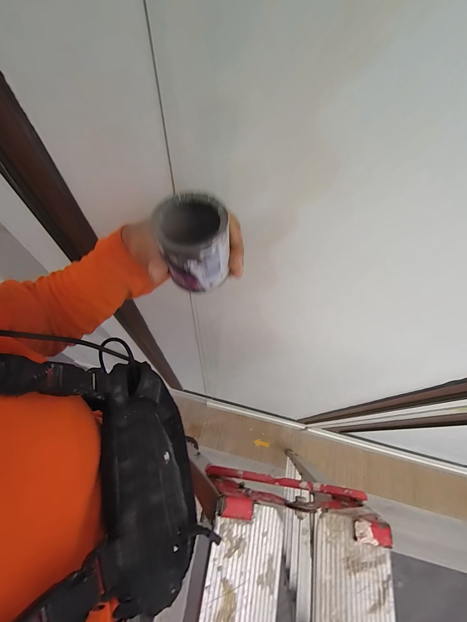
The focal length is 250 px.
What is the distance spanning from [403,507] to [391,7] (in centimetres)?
267.1

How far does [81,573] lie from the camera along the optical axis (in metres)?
0.172

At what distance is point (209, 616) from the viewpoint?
0.242 m

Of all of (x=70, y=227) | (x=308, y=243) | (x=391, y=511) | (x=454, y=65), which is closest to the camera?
(x=454, y=65)

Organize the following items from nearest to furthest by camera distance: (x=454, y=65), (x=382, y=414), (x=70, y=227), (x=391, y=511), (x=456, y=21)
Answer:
(x=456, y=21) < (x=454, y=65) < (x=70, y=227) < (x=382, y=414) < (x=391, y=511)

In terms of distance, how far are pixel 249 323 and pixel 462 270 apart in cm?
44.5

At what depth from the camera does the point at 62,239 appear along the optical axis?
1.478ft

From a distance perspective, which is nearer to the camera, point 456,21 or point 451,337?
point 456,21

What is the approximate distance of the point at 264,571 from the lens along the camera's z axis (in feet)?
0.859

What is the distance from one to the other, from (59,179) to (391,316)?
2.155 ft

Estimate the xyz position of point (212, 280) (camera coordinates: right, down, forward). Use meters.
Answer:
(-0.021, -0.030, 0.243)

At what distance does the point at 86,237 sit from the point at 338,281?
1.678 ft

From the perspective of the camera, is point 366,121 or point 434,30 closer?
point 434,30

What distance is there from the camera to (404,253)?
1.533ft

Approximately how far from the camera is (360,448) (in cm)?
193.4

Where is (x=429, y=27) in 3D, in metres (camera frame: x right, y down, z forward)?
(0.169, -0.244, 0.212)

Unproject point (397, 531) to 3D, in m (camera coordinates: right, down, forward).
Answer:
(1.209, 1.627, 1.817)

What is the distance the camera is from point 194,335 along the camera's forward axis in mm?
836

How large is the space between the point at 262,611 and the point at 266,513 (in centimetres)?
8.0

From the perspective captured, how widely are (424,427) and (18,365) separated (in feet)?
4.364

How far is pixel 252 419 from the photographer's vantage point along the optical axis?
78.51 inches

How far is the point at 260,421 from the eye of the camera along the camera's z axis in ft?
6.568

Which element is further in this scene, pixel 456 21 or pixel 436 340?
pixel 436 340
